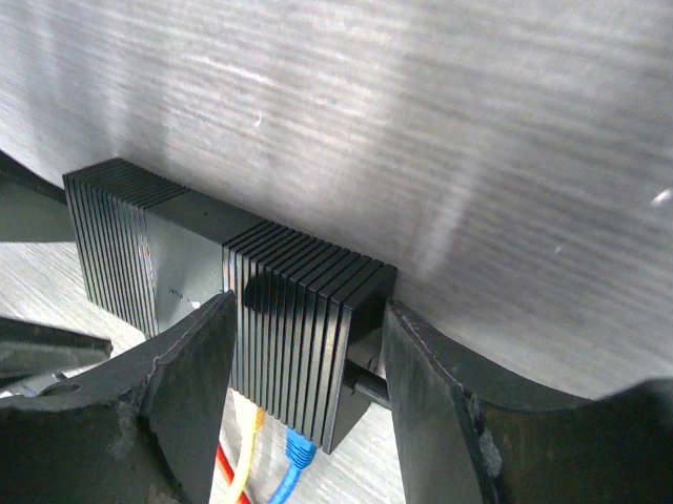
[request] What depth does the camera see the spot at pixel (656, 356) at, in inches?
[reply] 4.6 inches
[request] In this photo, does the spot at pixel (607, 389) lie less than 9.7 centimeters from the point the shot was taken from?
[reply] no
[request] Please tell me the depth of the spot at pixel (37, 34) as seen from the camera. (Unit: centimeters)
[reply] 19.8 centimeters
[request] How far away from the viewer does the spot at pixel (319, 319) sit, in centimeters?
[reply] 13.8 centimeters
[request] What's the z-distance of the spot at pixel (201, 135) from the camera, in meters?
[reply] 0.169 meters
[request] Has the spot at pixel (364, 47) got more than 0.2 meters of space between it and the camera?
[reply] no
